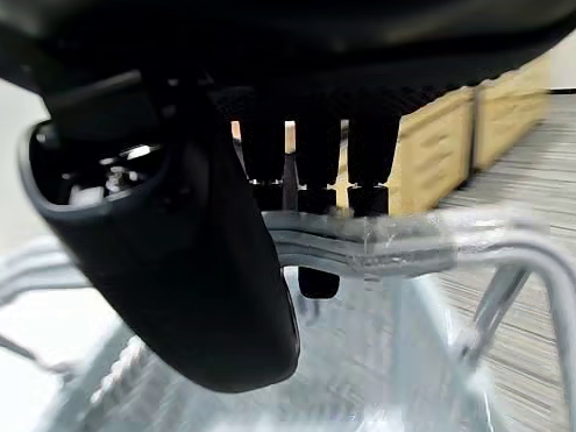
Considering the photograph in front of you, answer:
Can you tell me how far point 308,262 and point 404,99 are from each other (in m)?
0.044

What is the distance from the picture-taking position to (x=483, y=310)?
0.145 m

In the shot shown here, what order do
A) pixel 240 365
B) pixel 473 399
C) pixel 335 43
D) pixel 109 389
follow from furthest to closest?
pixel 109 389, pixel 473 399, pixel 240 365, pixel 335 43

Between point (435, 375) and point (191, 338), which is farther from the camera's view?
point (435, 375)

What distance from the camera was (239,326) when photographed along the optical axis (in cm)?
7.0

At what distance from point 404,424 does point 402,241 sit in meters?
0.257

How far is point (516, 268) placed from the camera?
9.0cm

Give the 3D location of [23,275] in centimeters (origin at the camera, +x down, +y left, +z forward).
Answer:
(1.7, 7.6, 10.1)

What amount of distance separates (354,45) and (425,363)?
24.2 centimetres

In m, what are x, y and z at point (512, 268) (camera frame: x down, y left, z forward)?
(0.014, -0.058, 0.091)

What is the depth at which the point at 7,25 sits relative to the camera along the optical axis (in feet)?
0.164

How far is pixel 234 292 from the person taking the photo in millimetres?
66

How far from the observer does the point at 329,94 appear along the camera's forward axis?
68mm

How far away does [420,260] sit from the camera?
0.286 feet

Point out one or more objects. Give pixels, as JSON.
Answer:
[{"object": "basket handle", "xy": [384, 246]}]

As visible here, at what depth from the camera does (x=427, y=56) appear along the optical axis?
5.8 cm

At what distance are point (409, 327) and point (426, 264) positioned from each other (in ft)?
0.673

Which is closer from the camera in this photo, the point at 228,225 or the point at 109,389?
the point at 228,225
